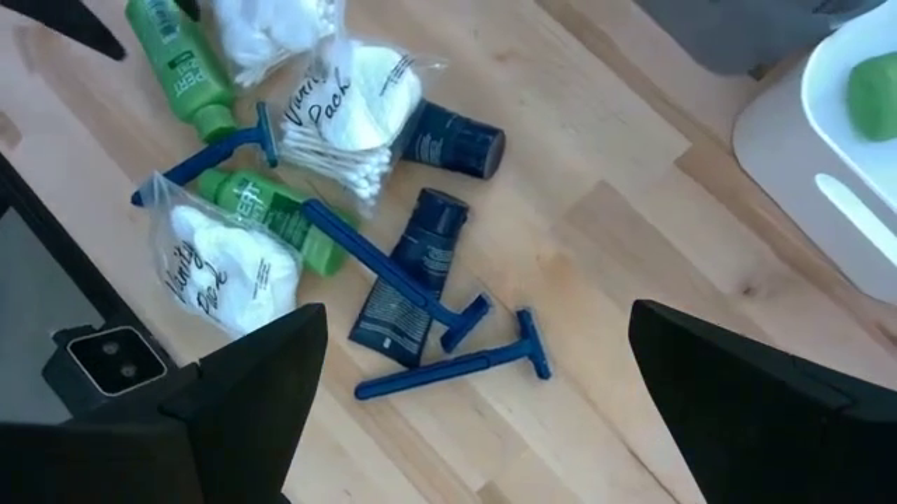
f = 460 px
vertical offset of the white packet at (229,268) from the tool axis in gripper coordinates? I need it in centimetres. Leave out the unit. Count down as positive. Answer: 4.0
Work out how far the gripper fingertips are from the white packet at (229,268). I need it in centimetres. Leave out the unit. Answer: 18.9
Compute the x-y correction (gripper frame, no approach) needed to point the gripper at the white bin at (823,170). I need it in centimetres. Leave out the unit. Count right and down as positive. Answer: [13.0, -2.5]
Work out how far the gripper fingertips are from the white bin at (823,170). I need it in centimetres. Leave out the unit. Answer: 15.1
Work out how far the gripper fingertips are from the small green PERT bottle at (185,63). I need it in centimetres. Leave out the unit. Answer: 26.1
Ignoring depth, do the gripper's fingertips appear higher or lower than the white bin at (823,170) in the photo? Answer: lower
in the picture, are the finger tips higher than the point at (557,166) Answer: no
